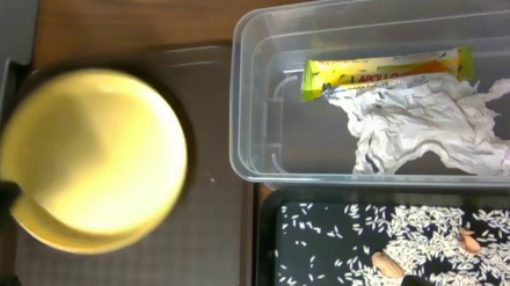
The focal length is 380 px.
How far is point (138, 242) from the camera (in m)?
0.40
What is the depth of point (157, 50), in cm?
41.9
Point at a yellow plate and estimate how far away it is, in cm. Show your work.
Position in the image: (94, 155)
Endpoints: (92, 70), (92, 253)
Apparent size = 253 − 70 = 183 px
Real size ≈ 20.2 cm
Depth = focal length × real size ÷ apparent size = 380 × 20.2 ÷ 183 = 41.9 cm
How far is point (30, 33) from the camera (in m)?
0.48
